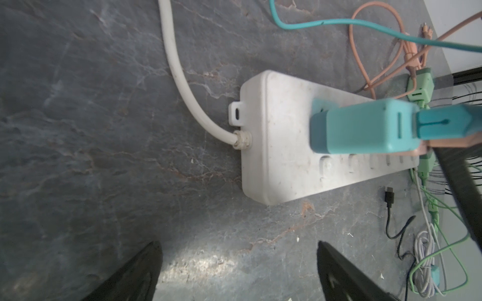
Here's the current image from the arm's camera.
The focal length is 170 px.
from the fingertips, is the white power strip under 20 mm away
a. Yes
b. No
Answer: b
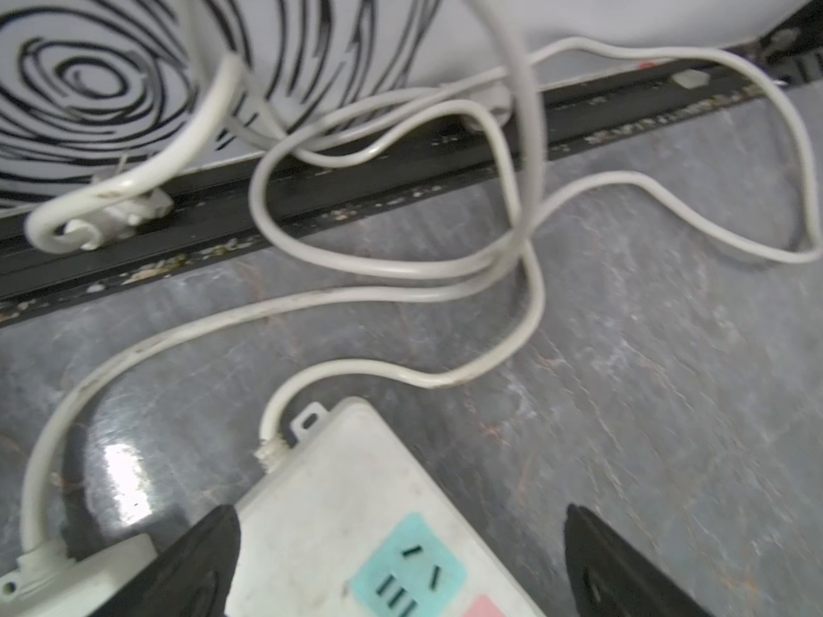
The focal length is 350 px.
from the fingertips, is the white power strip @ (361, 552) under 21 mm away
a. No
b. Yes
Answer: a
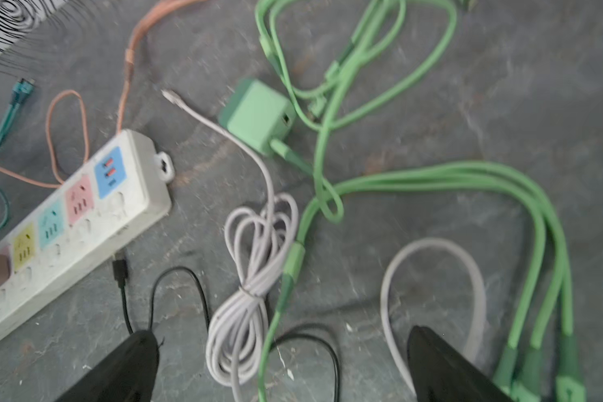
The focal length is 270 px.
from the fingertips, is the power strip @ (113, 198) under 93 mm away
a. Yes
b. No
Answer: b
